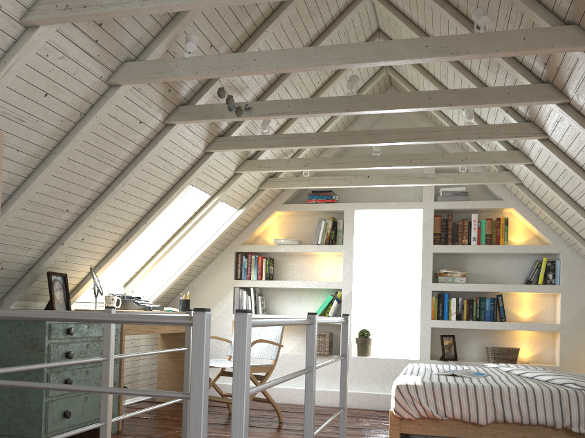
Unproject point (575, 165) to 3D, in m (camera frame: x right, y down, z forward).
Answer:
(1.62, -0.30, 3.57)

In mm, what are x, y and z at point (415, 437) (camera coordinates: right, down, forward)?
(836, 1481, 3989)

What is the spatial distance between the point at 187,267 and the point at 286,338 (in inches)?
46.7

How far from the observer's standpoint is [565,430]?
3.23 metres

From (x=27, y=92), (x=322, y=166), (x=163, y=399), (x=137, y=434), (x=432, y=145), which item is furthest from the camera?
(x=432, y=145)

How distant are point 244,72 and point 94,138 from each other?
922 mm

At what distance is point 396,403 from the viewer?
3410 millimetres

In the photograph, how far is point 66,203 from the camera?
11.2 feet

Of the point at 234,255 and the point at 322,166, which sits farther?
the point at 234,255

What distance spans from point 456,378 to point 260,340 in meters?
1.41

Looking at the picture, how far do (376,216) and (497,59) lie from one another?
262 centimetres

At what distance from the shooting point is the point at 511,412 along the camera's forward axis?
10.7ft

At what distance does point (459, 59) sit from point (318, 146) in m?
1.44

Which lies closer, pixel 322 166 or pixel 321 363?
pixel 321 363

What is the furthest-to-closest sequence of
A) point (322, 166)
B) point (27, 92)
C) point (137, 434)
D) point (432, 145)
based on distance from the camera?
point (432, 145) → point (322, 166) → point (137, 434) → point (27, 92)

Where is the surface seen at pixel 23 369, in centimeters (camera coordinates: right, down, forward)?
(-83, 46, 181)

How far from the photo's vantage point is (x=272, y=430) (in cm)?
410

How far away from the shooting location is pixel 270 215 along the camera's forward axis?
18.8ft

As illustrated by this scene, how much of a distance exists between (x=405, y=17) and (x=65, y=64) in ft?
7.11

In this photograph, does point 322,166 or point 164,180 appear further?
point 322,166

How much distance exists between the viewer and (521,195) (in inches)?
200

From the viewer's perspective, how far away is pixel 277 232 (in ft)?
19.4

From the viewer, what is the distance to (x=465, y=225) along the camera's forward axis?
5.34 m
